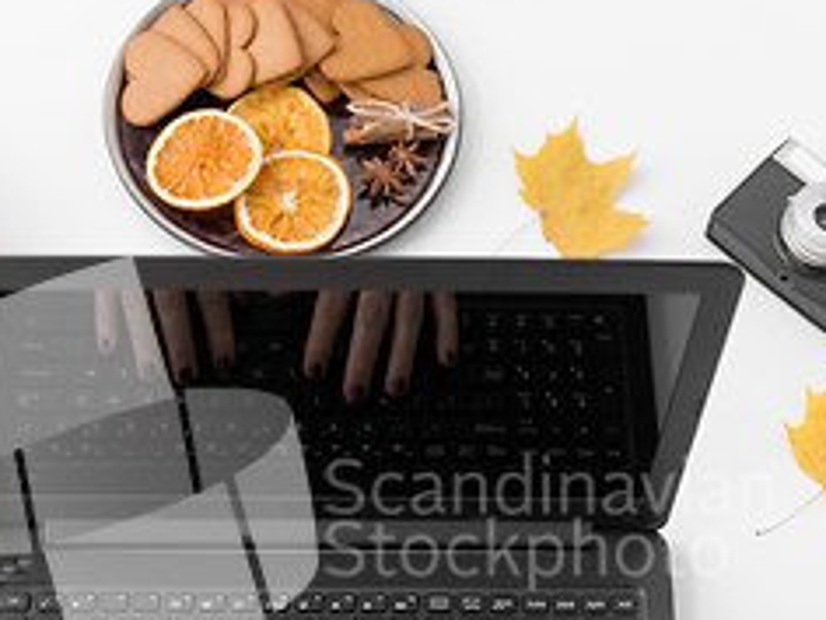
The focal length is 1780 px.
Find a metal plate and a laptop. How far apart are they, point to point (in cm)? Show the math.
Metal plate: at (348, 159), depth: about 97.1 cm
Laptop: at (330, 565), depth: about 90.2 cm
Offset in the image plane: about 21.8 cm
Depth offset = 97.1 - 90.2 = 6.9 cm
Distance = sqrt(offset in the image plane^2 + depth offset^2) = sqrt(21.8^2 + 6.9^2) = 22.9 cm
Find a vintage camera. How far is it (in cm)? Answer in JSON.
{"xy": [820, 246], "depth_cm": 94.2}
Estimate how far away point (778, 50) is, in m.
1.025
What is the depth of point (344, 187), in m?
0.948
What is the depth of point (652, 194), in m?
0.992
